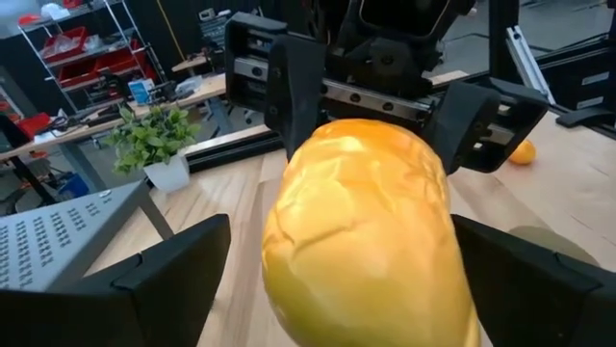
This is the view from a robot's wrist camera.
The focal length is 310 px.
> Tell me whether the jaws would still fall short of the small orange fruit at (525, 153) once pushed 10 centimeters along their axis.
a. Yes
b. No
a. Yes
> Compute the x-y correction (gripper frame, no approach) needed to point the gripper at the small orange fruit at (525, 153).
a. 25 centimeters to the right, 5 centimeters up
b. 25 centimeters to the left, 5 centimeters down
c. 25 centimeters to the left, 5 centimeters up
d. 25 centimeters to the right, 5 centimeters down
d. 25 centimeters to the right, 5 centimeters down
